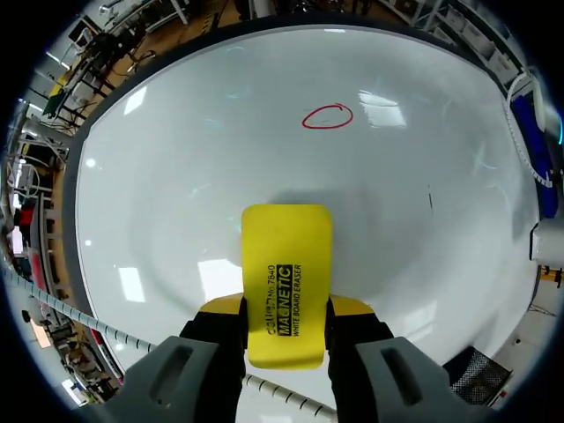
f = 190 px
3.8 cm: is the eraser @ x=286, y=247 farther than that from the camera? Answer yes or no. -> yes
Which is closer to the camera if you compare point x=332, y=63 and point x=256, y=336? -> point x=256, y=336
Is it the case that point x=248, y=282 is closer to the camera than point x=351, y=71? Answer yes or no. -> yes
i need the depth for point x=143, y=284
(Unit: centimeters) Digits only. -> 13.0
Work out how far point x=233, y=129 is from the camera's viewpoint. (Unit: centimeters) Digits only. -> 13.2
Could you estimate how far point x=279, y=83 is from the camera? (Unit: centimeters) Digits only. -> 13.3
